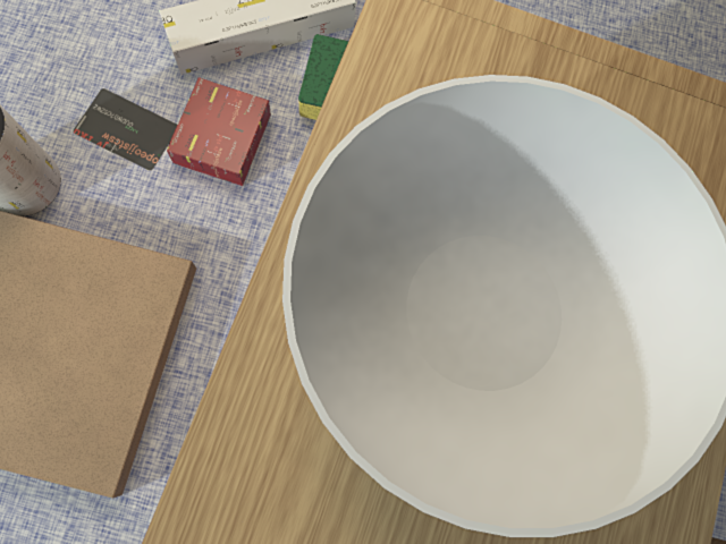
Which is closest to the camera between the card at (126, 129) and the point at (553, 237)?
point at (553, 237)
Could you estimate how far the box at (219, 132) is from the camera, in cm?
60
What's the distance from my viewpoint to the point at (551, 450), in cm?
28
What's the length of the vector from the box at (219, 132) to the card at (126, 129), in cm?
10
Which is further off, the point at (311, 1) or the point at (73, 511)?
point at (311, 1)
